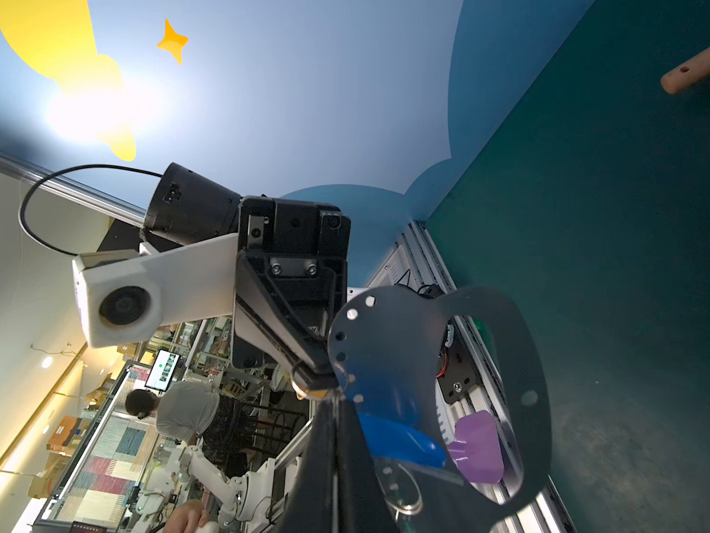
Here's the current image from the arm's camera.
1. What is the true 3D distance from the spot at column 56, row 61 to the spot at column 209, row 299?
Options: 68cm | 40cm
68cm
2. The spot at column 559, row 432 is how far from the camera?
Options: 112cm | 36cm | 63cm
36cm
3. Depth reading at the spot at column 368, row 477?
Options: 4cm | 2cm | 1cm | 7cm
7cm
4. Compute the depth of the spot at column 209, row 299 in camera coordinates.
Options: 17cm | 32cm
17cm
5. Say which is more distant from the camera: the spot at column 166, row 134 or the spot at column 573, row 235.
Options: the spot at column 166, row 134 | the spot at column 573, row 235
the spot at column 166, row 134
